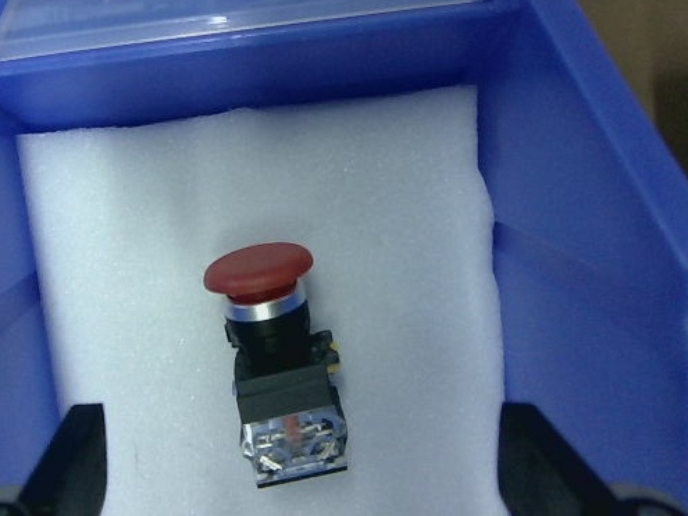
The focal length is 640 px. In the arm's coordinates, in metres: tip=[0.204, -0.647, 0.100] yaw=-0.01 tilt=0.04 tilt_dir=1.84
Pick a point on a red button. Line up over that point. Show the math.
Red button: at (259, 273)
Going straight down, the gripper lands at: (298, 342)
Error right in the picture ≈ -0.012 m
Error up in the picture ≈ 0.025 m
Picture right, in the arm's axes = (cos(yaw), sin(yaw)) = (cos(-0.01), sin(-0.01)) = (1.000, -0.010)
Picture up, in the arm's axes = (-sin(yaw), cos(yaw)) = (0.010, 1.000)
Move = error right · picture right + error up · picture up = -0.012 · (1.000, -0.010) + 0.025 · (0.010, 1.000) = (-0.012, 0.025) m
Goal = tip + move = (0.204, -0.647) + (-0.012, 0.025) = (0.192, -0.622) m
Length of the move = √((-0.012)² + 0.025²) = 0.028 m
Lined up to begin with (within 0.02 m)? 0.028 ≥ 0.02, so no
